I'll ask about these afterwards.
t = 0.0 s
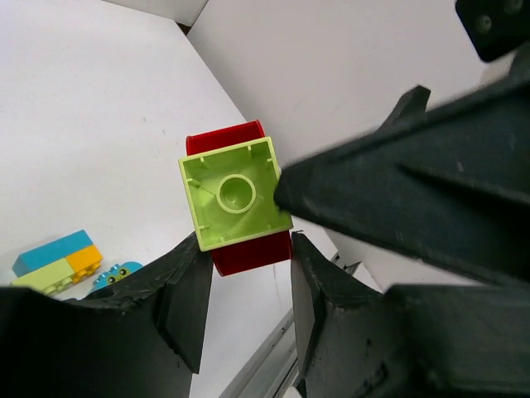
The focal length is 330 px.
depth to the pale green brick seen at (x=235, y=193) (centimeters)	12.1
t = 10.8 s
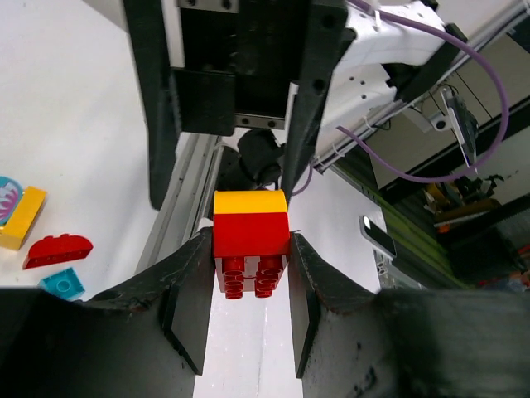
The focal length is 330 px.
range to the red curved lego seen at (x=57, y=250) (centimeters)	34.5
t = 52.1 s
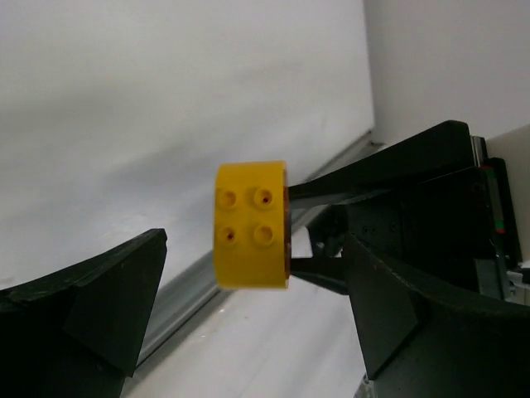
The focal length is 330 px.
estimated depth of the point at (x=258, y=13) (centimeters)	40.8
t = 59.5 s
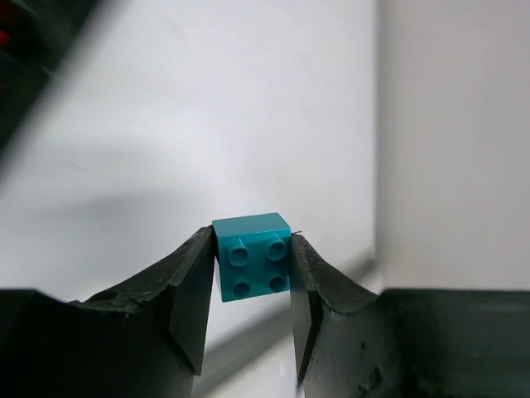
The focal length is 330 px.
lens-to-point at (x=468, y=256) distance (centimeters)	72.3
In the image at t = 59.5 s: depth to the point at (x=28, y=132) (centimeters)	26.1
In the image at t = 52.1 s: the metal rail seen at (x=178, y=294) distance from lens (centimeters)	35.1
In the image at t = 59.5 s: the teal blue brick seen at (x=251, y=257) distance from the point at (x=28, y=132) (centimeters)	24.0
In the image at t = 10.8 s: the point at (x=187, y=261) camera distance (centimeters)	10.1
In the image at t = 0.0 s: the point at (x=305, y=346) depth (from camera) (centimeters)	9.1
